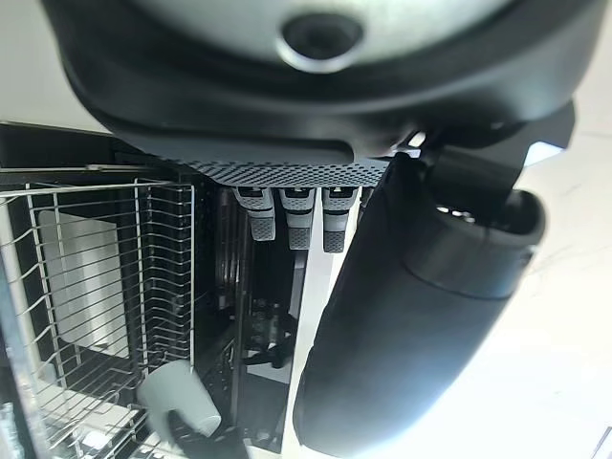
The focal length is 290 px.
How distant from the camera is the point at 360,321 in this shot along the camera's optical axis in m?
0.072

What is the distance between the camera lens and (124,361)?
58.7 cm

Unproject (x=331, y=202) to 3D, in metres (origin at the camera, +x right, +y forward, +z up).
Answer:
(0.006, 0.155, 0.021)

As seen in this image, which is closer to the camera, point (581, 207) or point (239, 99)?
point (239, 99)

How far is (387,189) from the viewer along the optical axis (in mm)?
63

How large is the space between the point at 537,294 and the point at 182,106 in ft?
2.806

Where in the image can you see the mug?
(177, 401)

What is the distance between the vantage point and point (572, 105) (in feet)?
0.171

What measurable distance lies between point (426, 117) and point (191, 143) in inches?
1.90

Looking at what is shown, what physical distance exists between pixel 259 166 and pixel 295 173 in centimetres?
1.4

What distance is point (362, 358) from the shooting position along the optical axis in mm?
74

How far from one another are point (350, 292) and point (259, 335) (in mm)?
497

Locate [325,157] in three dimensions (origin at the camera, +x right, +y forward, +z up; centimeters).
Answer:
(0.1, 6.7, 2.0)

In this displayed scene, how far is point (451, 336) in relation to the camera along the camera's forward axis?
0.066 m

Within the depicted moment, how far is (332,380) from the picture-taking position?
0.080m

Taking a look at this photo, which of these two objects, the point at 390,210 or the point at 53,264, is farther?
the point at 53,264

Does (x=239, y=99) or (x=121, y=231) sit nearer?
(x=239, y=99)

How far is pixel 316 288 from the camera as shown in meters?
0.452
